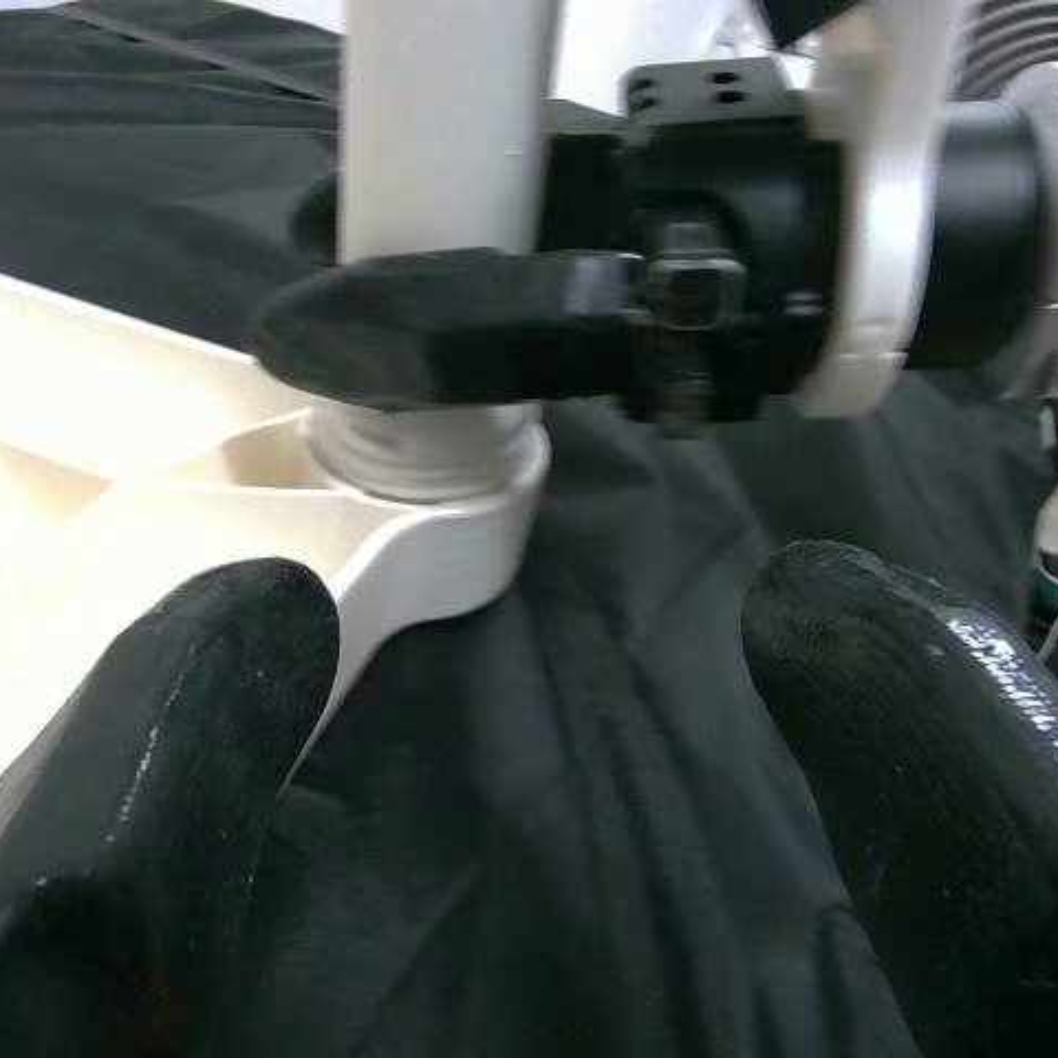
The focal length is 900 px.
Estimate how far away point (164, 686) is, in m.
0.068
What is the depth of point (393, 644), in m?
0.203
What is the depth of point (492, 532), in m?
0.199
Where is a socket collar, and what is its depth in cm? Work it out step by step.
Location: (417, 474)
Edge pixels: (306, 450), (542, 455)
Apparent size = √((542 − 306)² + (455 − 450)²) = 236 px
True size ≈ 5.3 cm
Depth = focal length × true size ÷ apparent size = 900 × 5.3 ÷ 236 = 20.2 cm
